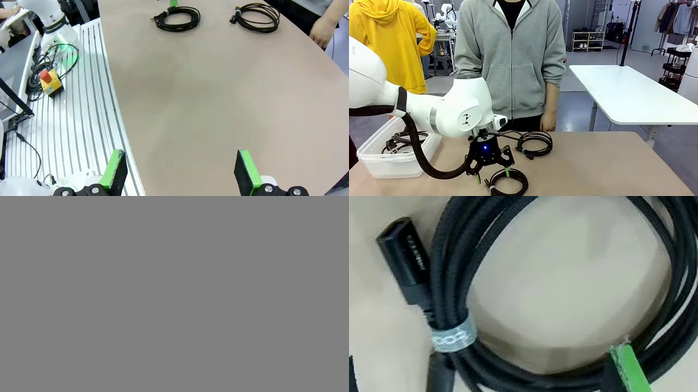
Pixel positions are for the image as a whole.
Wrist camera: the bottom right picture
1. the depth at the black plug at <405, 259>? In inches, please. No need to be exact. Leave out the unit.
6
